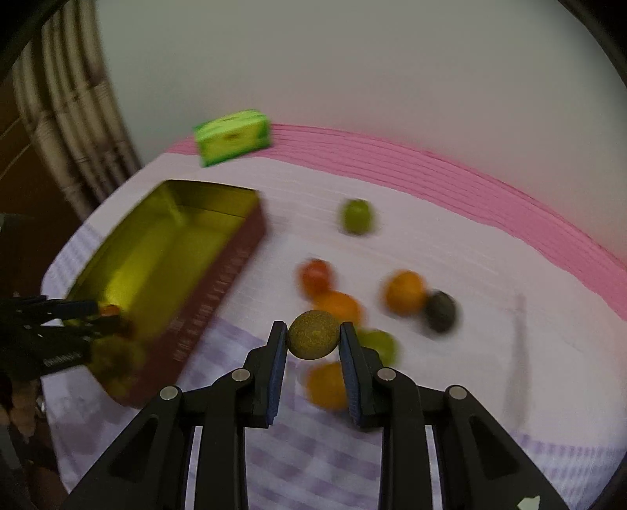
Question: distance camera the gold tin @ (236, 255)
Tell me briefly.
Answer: 0.209 meters.

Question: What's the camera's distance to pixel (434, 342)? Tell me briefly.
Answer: Depth: 0.176 meters.

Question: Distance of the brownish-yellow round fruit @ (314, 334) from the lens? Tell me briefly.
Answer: I'd say 0.111 meters.

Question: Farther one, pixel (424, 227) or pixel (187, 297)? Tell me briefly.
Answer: Pixel (424, 227) is further away.

